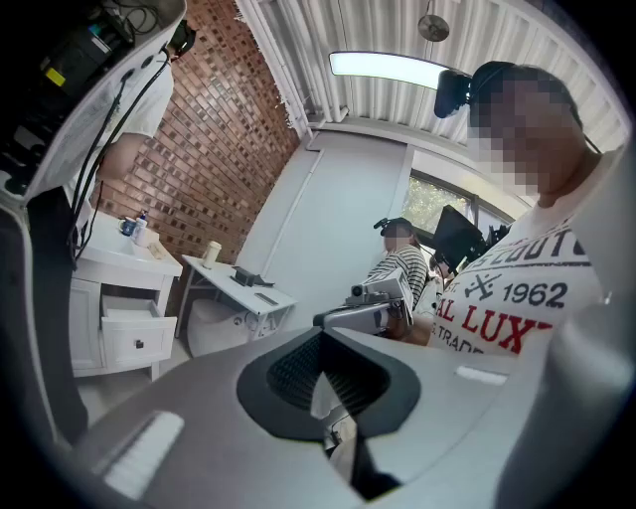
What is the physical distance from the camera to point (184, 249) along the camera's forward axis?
0.988 metres

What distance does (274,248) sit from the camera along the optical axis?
151.0 centimetres

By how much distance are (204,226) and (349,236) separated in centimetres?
131.8

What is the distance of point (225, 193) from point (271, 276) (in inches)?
36.00

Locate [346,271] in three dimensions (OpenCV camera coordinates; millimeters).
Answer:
(244, 175, 1322)

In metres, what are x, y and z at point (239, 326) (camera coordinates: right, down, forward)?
(-0.506, 0.476, 0.839)

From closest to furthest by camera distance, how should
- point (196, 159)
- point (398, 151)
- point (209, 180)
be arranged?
1. point (196, 159)
2. point (209, 180)
3. point (398, 151)

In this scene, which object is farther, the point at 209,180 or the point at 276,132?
the point at 276,132

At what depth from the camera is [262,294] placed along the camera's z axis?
3.245 ft

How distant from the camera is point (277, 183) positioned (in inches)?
68.53

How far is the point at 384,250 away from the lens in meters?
1.302

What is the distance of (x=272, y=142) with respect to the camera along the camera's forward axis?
4.717 feet

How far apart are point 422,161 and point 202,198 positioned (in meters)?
2.457

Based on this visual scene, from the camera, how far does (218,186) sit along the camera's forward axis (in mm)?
1095

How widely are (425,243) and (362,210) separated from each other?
0.801m

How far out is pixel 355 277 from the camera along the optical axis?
129.5 cm

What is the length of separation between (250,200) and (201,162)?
0.673 meters

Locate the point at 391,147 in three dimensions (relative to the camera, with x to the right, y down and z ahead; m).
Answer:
(0.904, -1.320, 1.553)

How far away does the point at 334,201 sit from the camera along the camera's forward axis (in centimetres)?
151.5

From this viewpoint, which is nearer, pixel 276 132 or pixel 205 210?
pixel 205 210

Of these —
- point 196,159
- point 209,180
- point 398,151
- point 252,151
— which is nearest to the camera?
point 196,159

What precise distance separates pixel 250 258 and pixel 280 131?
1531mm

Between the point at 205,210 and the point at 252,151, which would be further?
the point at 252,151
